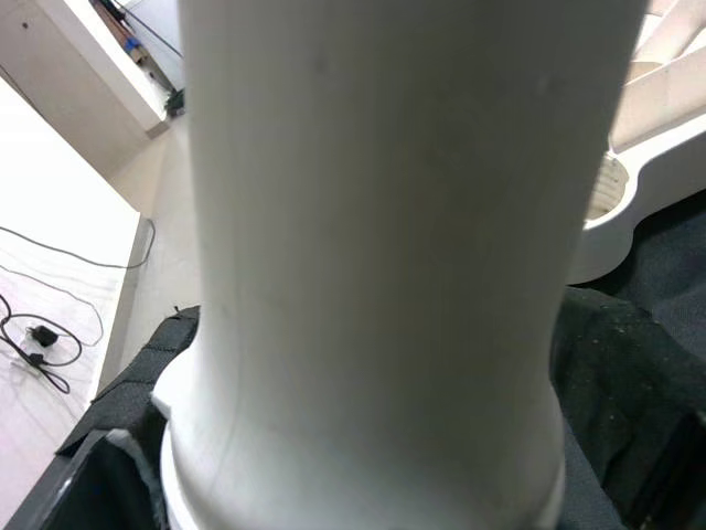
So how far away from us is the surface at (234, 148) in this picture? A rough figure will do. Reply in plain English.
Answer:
The camera sees the surface at (234, 148) at a depth of 6 centimeters.
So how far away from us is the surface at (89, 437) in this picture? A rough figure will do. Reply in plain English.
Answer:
The camera sees the surface at (89, 437) at a depth of 6 centimeters.
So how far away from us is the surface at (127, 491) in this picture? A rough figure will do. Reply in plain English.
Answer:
The camera sees the surface at (127, 491) at a depth of 6 centimeters.
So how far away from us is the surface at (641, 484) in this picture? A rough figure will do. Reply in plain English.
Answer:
The camera sees the surface at (641, 484) at a depth of 7 centimeters.
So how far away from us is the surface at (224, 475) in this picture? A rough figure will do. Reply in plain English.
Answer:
The camera sees the surface at (224, 475) at a depth of 6 centimeters.
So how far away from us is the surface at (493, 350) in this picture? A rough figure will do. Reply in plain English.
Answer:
The camera sees the surface at (493, 350) at a depth of 6 centimeters.
